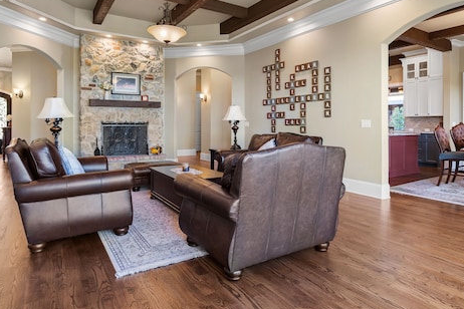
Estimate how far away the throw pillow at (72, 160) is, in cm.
298.0
